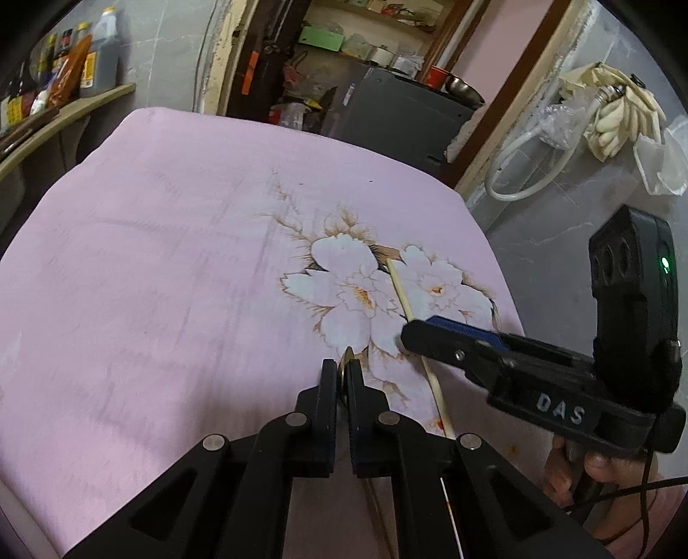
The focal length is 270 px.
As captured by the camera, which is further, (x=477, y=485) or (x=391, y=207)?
(x=391, y=207)

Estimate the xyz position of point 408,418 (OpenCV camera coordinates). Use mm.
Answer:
(22, 39, 79)

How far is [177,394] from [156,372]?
0.01 meters

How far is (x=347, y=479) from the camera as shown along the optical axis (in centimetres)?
10.0

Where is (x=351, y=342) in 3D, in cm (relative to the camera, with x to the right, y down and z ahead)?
(0.7, 2.4, 14.7)

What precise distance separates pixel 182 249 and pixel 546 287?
669 millimetres

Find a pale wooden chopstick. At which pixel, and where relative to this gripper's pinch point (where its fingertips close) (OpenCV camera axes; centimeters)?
(400,293), offset (4.4, -4.0, 5.6)

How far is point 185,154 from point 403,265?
228 mm

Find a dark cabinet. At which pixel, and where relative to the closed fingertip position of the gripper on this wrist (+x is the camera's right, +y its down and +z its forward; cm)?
(400,116), offset (21.8, -69.7, 63.8)

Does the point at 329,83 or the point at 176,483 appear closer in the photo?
the point at 176,483

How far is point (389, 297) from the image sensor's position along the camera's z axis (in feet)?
0.59

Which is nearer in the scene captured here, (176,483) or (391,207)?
(176,483)

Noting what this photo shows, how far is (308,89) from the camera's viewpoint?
1254mm

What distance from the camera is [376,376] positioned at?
13.9cm

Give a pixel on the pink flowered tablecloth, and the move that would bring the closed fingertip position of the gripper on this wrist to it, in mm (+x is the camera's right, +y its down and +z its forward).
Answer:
(171, 257), offset (-102, -60, 6)

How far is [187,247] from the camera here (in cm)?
14.4

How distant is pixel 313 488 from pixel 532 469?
0.17 meters

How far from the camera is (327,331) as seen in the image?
14.7 centimetres

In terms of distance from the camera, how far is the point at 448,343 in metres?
0.13

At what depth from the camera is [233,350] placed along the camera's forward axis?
121mm

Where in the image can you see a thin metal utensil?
[346,356]
